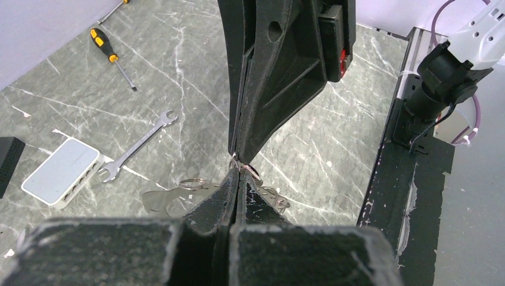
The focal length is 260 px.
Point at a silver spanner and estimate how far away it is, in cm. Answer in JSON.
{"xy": [112, 166], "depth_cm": 42.6}
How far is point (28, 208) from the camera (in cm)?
39.1
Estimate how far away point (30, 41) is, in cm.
51.8
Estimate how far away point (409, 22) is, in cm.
66.4
